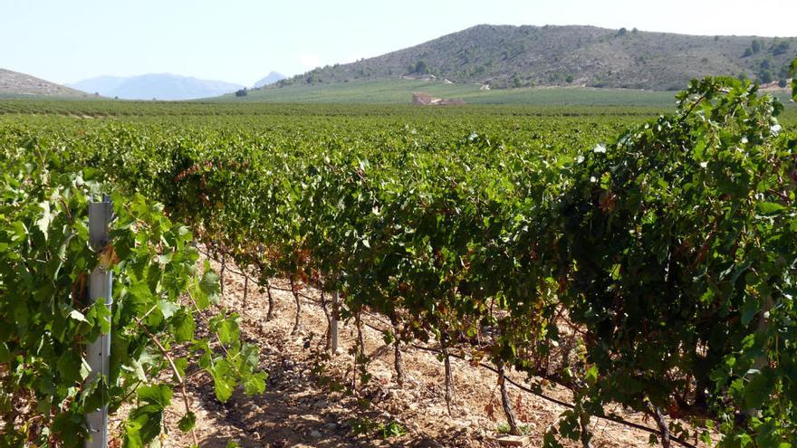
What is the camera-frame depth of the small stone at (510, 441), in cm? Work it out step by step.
Edge pixels: (495, 440), (528, 441)
Physical size across the line of sight ~ 24.2 cm
Size in pixels = sqrt((528 - 495)**2 + (441 - 440)**2) = 33 px
Focal length ~ 660 px
Distance = focal length * physical size / size in pixels = 660 * 24.2 / 33 = 484.0 cm
